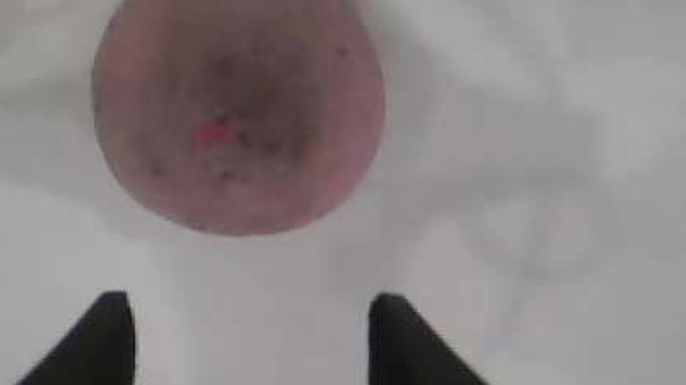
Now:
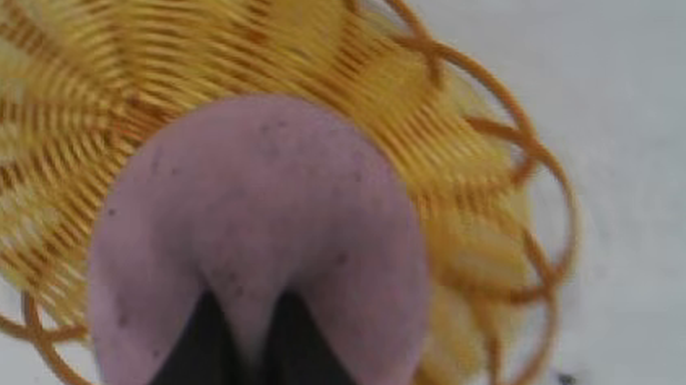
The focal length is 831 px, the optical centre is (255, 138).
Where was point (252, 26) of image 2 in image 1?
out of view
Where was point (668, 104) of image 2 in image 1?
out of view
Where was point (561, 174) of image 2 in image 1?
out of view
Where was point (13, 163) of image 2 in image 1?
out of view
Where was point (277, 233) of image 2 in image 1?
out of view
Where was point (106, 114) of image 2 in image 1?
out of view
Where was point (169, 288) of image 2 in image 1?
out of view
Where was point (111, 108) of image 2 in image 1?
out of view
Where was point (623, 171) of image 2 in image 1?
out of view
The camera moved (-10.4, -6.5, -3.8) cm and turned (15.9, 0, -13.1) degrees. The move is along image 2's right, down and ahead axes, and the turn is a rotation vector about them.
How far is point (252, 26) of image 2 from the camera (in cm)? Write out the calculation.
Same point in image 1: out of view, so can't triangulate
Estimated depth ≈ 23.1 cm
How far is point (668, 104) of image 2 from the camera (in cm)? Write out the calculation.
Same point in image 1: out of view, so can't triangulate
Estimated depth ≈ 23.1 cm
